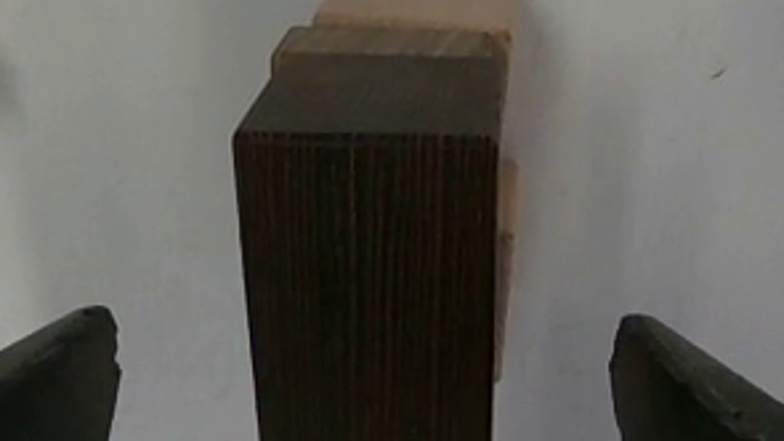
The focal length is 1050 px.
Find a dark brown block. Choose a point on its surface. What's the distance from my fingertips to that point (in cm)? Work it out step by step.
Where the fingertips would meet: at (361, 336), depth ≈ 14.9 cm
Dark brown block: at (373, 293), depth ≈ 12.3 cm
Ahead = object depth − fingertip depth = 12.3 − 14.9 = -2.6 cm
Right of the fingertips ≈ 0.2 cm
Down from the fingertips ≈ -0.8 cm
Total distance = √(ahead² + right² + down²) = √((-2.6)² + 0.2² + (-0.8)²) = 2.7 cm
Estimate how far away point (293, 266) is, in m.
0.123
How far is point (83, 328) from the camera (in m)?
0.137
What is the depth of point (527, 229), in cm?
19.7
